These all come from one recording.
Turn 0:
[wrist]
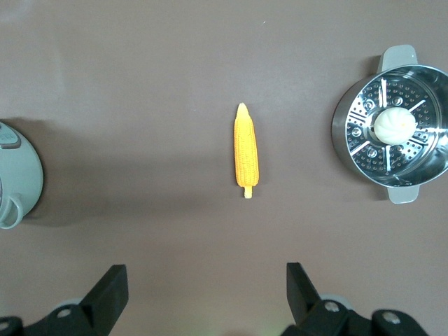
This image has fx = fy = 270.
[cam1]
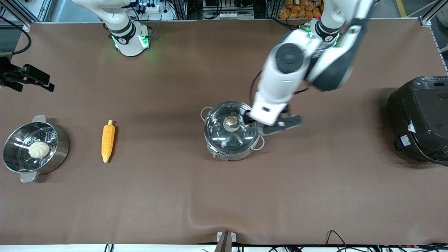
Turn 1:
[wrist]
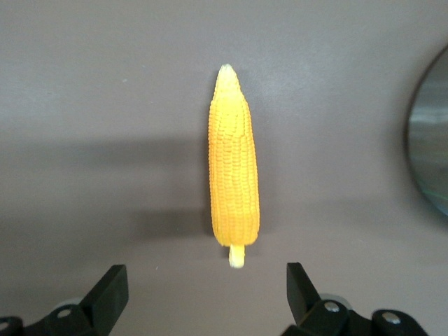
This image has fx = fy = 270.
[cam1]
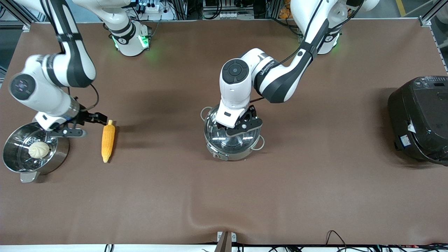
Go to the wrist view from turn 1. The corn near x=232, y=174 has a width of 0.047 m.
